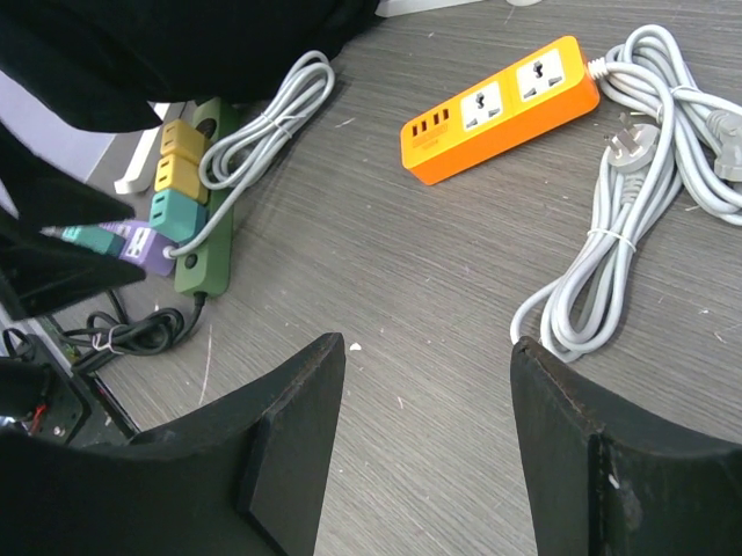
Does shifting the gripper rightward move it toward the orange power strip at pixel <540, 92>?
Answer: Yes
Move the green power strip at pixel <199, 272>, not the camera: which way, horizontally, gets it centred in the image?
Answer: Right
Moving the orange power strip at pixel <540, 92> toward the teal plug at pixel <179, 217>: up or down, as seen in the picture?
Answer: Down
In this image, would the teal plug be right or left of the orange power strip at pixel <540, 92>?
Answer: Left
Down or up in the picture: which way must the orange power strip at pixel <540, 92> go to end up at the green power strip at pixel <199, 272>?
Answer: Down
